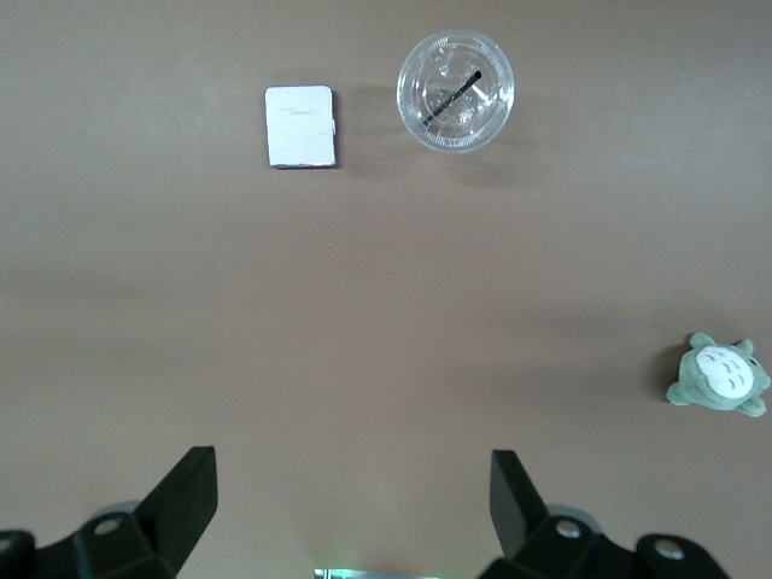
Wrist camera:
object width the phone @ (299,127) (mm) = 76
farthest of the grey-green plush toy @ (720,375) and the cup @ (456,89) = grey-green plush toy
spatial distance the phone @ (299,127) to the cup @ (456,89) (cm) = 19.9
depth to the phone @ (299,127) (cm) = 51.7
